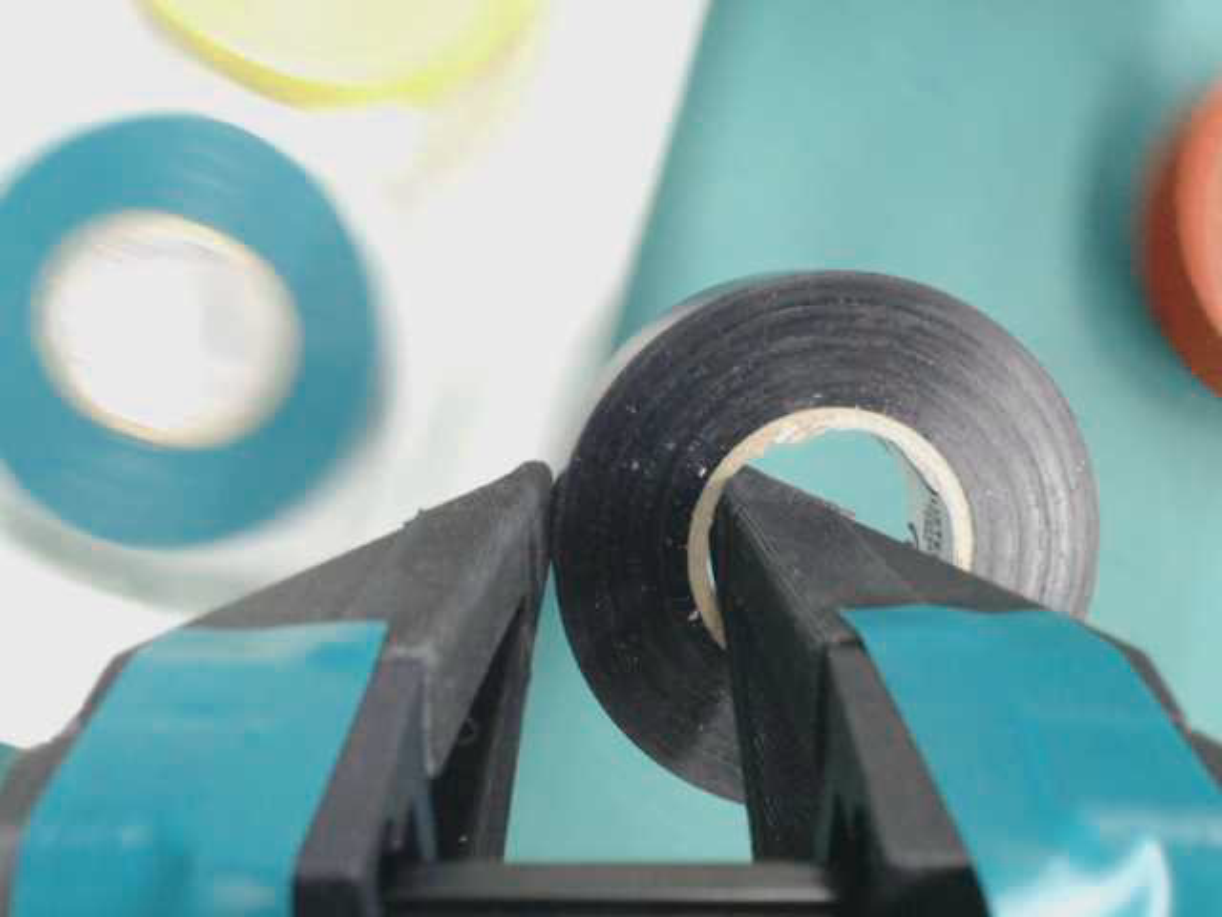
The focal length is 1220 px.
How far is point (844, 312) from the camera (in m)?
0.14
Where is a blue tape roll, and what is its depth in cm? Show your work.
Pixel: (125, 488)
Edges: (188, 117), (188, 543)
Span in the image = 543 - 117 = 426 px
Physical span ≈ 7.1 cm
Depth = focal length * physical span / span in the image = 1220 * 7.1 / 426 = 20.3 cm
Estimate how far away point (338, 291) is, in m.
0.21
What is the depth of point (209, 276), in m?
0.22
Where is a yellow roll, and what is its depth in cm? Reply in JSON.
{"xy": [308, 52], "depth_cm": 20.5}
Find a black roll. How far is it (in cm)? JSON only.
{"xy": [766, 348], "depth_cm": 14.5}
